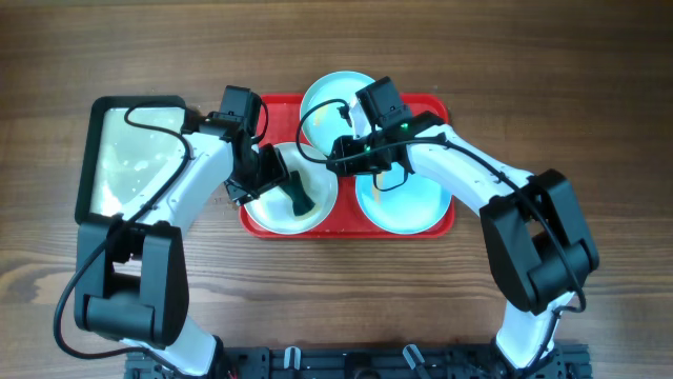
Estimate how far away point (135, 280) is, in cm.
47.4
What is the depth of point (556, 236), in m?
0.50
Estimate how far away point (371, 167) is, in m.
0.81
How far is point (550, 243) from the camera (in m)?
0.50
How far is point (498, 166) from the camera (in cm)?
53.3
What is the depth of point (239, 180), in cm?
74.1
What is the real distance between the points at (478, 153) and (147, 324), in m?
0.40
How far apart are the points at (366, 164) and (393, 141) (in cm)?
14.1
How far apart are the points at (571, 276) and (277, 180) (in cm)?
45.9
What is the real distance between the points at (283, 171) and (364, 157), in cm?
13.4
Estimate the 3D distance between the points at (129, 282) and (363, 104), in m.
0.42
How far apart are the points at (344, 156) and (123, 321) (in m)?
0.44
